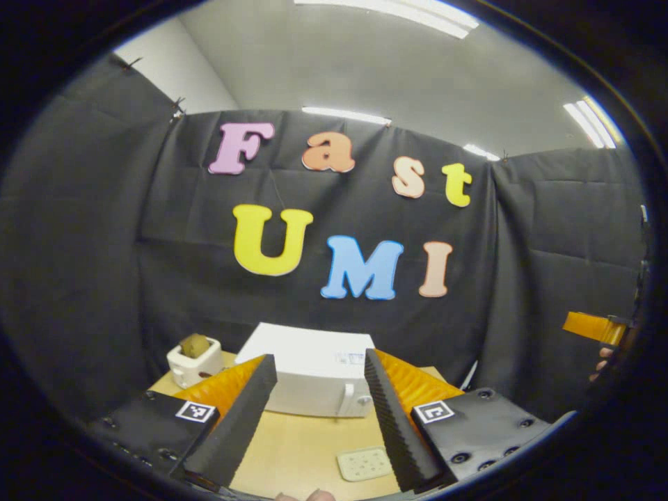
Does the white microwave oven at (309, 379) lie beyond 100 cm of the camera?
no
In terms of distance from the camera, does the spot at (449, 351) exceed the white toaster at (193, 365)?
yes
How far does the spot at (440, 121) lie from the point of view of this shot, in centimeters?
244.9 cm
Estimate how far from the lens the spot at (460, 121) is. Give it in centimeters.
224.6 cm
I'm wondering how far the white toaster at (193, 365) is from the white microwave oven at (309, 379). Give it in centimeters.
38.9 cm
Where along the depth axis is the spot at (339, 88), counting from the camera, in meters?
2.215 m
